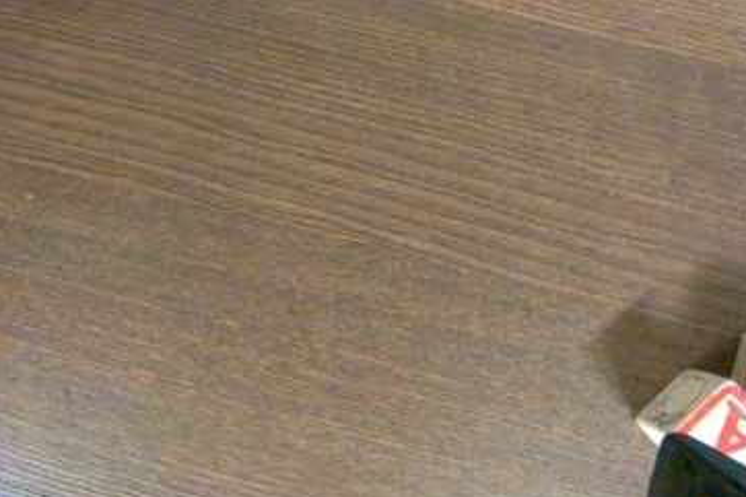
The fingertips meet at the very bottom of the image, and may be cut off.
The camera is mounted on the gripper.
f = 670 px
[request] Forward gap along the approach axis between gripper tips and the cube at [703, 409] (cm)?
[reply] 10.9 cm
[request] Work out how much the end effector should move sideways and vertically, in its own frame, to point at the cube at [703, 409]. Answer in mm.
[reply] 130 mm right / 81 mm down
